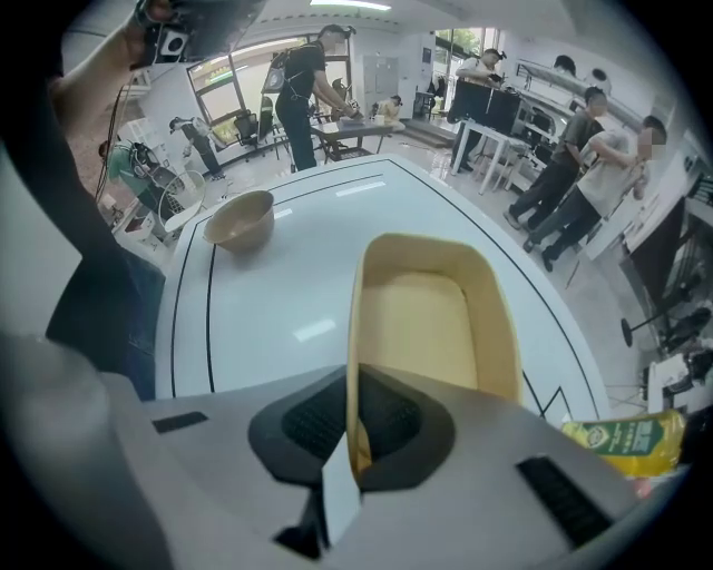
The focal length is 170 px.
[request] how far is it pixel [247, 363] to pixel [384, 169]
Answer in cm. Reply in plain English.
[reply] Estimated: 43.7 centimetres.
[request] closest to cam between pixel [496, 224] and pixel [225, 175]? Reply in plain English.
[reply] Pixel [496, 224] is nearer.
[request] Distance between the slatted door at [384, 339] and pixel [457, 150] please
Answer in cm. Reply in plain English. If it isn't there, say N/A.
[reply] N/A
